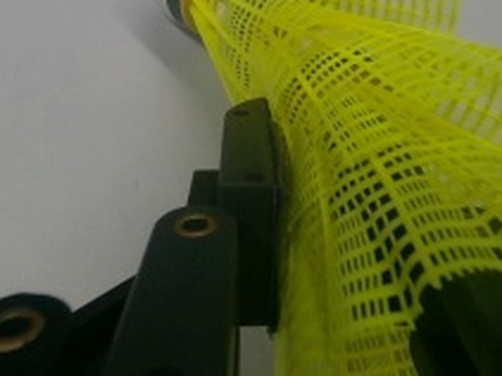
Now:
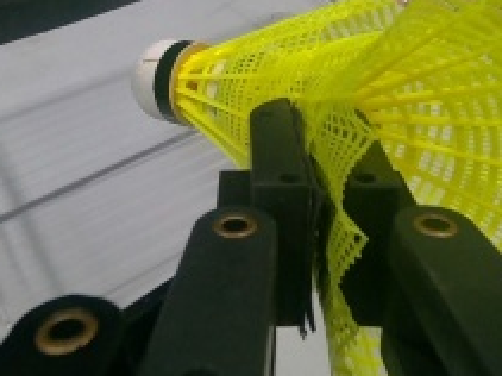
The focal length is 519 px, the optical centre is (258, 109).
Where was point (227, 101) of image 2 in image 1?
moved
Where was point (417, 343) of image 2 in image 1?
on the gripper
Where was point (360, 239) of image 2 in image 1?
on the gripper
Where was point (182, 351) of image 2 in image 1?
on the gripper
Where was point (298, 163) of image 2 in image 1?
on the gripper
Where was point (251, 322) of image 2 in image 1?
on the gripper
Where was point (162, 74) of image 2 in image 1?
moved
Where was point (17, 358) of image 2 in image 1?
on the gripper
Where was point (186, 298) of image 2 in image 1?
on the gripper
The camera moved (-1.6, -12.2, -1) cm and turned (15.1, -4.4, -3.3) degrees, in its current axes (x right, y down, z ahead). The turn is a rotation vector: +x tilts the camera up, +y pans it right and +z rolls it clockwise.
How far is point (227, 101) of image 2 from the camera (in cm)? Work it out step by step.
Same point in image 1: it moved, so can't triangulate
Estimated depth ≈ 13.2 cm
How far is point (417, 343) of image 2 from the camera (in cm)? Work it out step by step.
Same point in image 1: it moves with the camera, so can't triangulate
Estimated depth ≈ 6.6 cm
